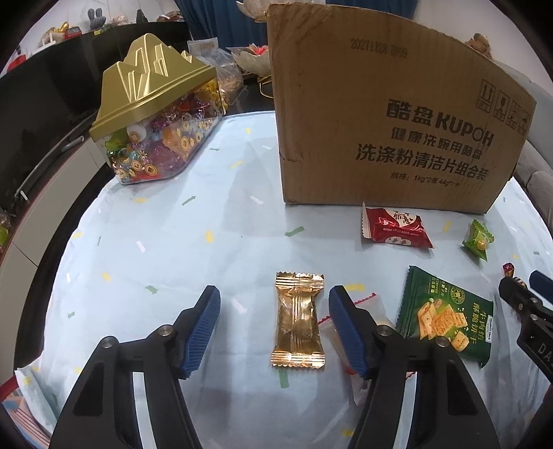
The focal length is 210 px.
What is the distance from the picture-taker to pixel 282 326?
0.369ft

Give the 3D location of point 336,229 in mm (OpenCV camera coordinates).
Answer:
(47, -4, 157)

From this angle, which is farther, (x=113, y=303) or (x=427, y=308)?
(x=113, y=303)

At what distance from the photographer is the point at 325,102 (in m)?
0.101

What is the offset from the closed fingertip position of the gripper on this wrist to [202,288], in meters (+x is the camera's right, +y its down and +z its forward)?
(-0.048, 0.002, 0.006)

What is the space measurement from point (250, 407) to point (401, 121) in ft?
0.621

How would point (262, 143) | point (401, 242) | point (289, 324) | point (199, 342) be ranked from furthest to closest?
1. point (262, 143)
2. point (401, 242)
3. point (289, 324)
4. point (199, 342)

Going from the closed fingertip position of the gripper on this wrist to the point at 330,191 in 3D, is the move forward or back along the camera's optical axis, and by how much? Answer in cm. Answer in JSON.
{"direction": "forward", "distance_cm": 2.7}

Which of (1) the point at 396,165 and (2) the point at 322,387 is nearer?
(2) the point at 322,387

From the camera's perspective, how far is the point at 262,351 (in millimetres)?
109

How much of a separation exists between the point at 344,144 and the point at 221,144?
0.189 metres

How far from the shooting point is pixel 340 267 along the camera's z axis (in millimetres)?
137

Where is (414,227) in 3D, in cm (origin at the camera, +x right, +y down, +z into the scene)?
(10.2, -0.5, 13.0)

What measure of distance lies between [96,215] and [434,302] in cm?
35.2

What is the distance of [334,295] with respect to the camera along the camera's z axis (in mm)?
108

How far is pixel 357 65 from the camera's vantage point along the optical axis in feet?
0.262

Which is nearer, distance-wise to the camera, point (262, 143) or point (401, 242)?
point (401, 242)

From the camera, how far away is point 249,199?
0.610 ft

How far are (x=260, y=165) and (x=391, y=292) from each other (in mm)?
173

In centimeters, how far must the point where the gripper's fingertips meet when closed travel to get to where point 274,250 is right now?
3.1

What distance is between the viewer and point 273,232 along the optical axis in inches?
6.33

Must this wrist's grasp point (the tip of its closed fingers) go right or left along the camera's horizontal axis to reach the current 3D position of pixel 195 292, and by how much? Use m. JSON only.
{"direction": "left", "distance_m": 0.054}

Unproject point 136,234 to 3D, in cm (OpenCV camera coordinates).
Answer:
(-13.3, 0.0, 17.5)

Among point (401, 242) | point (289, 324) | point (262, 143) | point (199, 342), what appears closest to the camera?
point (199, 342)

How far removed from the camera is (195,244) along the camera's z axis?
0.160 meters

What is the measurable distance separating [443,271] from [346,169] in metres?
0.109

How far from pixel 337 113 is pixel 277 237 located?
0.314ft
